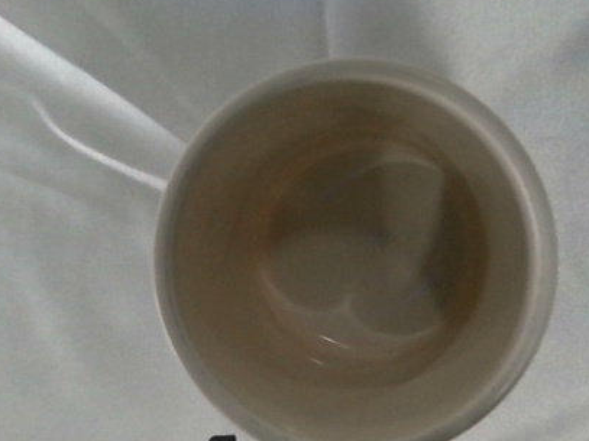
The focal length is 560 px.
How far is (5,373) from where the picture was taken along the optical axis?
9.36 inches

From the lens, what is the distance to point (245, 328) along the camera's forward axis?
170 mm

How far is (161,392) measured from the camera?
226mm

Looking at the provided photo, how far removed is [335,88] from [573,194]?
110 millimetres

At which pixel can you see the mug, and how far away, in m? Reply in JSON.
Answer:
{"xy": [355, 256], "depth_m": 0.206}

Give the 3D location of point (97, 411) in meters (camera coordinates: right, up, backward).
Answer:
(-0.080, -0.078, -0.231)

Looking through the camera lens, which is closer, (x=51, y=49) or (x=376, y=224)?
(x=376, y=224)

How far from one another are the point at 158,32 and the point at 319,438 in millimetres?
171

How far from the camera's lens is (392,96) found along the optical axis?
5.79 inches

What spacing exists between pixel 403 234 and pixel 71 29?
154mm

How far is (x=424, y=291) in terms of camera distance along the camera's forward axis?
0.659 feet

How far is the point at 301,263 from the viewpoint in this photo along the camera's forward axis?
210 millimetres

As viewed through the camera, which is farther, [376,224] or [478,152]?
[376,224]

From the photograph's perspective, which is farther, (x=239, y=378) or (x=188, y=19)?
(x=188, y=19)

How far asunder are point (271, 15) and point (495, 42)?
8.5cm

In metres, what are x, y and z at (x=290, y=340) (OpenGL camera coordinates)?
(-0.001, -0.044, -0.203)

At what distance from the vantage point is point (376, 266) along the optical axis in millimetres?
205

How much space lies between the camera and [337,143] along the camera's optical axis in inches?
7.90
